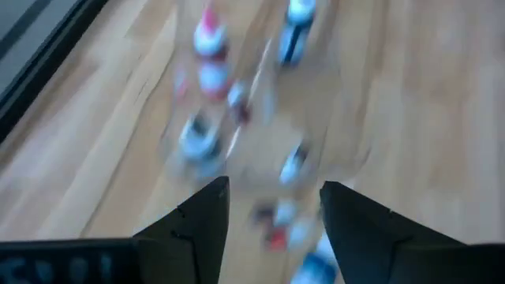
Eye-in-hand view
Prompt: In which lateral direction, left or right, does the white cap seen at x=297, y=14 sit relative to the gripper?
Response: Should be right.

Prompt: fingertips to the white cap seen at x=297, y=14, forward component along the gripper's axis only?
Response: About 8.5 in, forward only.

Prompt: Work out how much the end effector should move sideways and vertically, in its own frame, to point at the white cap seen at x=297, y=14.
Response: You'd move 1.4 in right and 3.8 in up.

